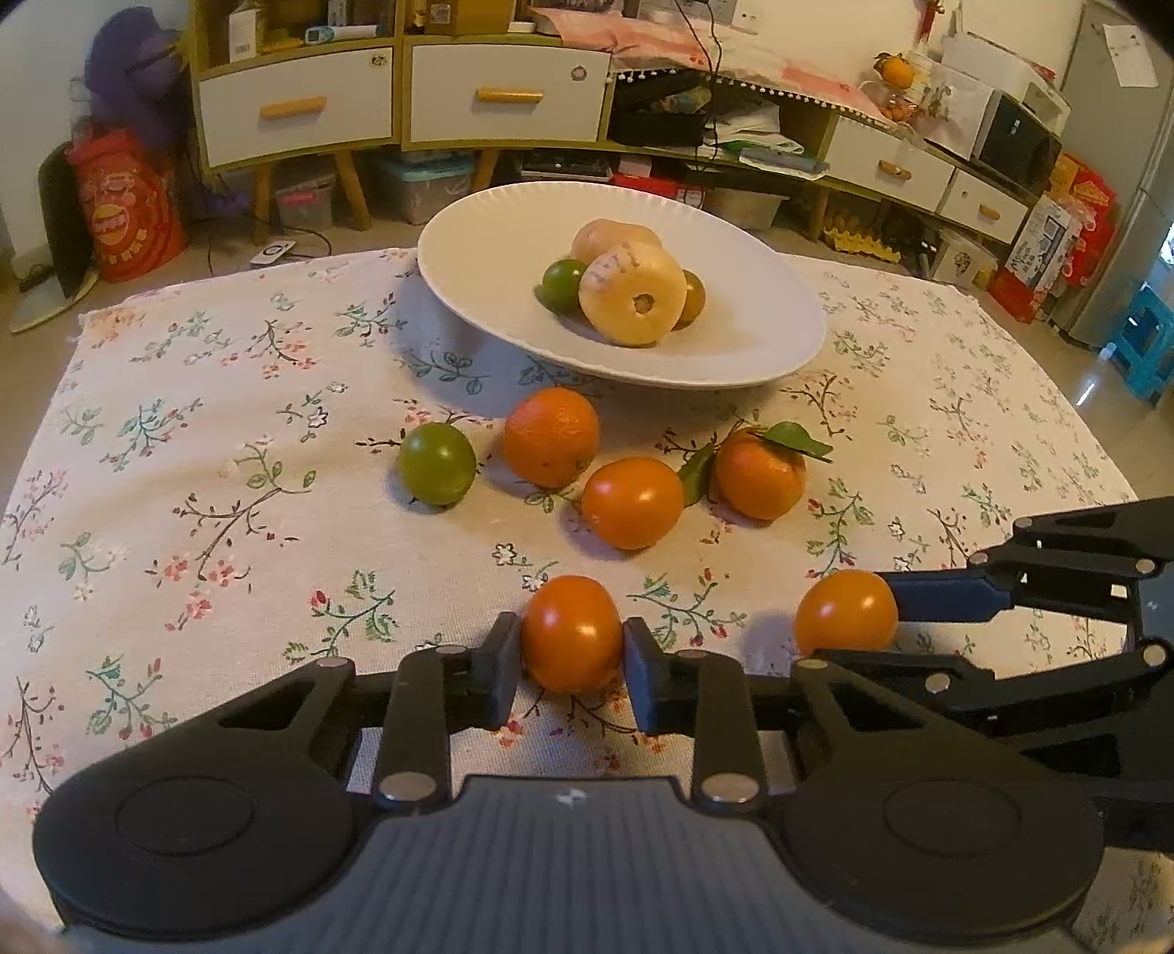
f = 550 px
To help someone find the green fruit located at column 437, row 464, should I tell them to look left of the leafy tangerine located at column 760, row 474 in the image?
yes
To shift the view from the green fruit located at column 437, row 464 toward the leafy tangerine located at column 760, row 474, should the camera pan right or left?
right
